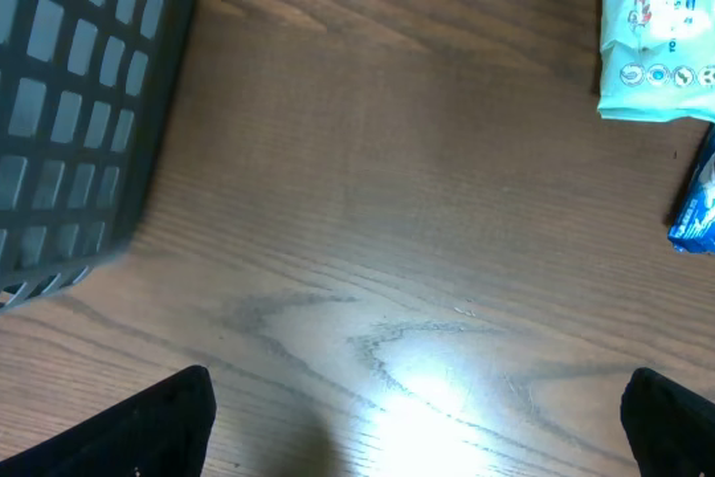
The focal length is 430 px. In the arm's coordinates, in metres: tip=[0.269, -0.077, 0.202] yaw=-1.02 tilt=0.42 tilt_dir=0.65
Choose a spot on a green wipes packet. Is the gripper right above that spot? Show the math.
Green wipes packet: pixel (664, 35)
Going straight down, the gripper lands at: (425, 275)
Gap right in the image ≈ 0.145 m
Gap up in the image ≈ 0.154 m
Image right, in the arm's axes = (cos(yaw), sin(yaw)) = (cos(-1.02), sin(-1.02)) = (0.523, -0.852)
Image up, in the arm's axes = (-sin(yaw), cos(yaw)) = (0.852, 0.523)
Move = gap right · image right + gap up · image up = 0.145 · (0.523, -0.852) + 0.154 · (0.852, 0.523) = (0.207, -0.043) m
Goal = tip + move = (0.269, -0.077) + (0.207, -0.043) = (0.476, -0.120) m
Length of the move = √(0.207² + (-0.043)²) = 0.211 m
Lined up (within 0.02 m)? 0.211 ≥ 0.02, so no
